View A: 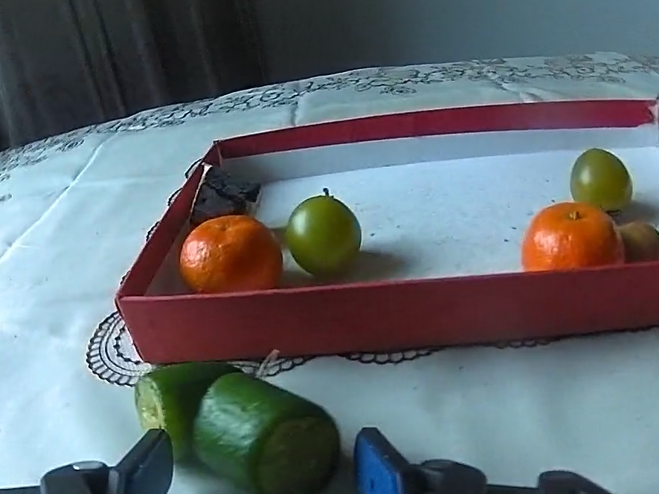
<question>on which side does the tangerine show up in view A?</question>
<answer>Left.</answer>
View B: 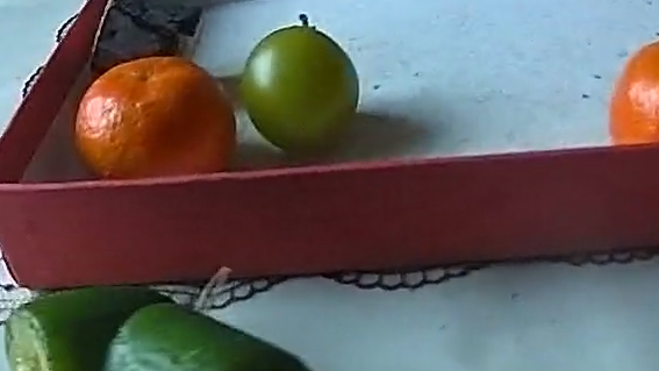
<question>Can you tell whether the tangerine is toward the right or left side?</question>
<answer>Left.</answer>
